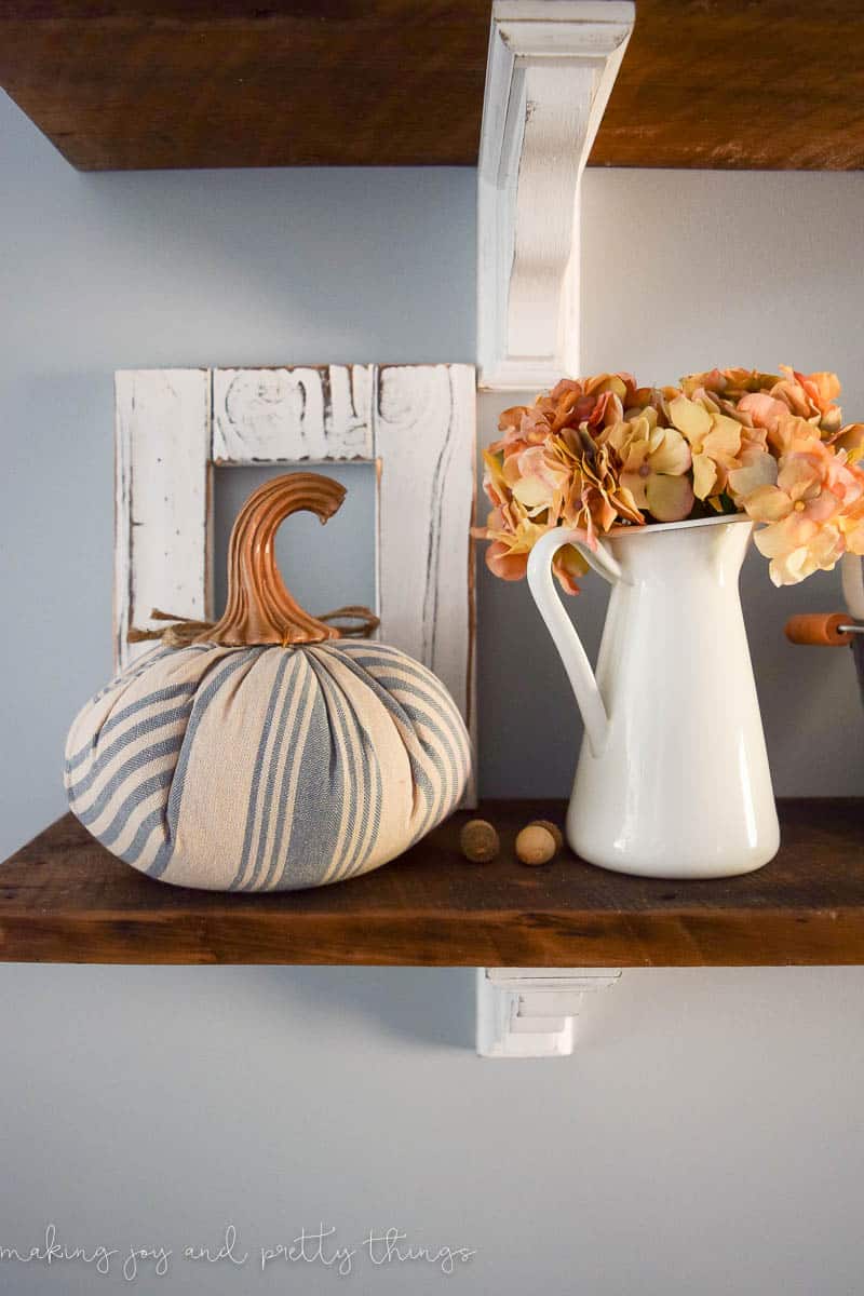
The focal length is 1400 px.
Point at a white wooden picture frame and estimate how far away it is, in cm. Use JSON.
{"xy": [306, 436], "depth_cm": 104.7}
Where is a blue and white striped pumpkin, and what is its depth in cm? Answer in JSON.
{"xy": [267, 764], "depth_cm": 80.9}
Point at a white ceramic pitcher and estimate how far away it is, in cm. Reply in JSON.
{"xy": [666, 705], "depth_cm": 87.4}
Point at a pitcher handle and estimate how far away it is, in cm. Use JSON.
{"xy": [567, 629], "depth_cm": 87.9}
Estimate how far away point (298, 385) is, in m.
1.05
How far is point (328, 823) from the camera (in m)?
0.81
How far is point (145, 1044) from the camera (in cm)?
109.9
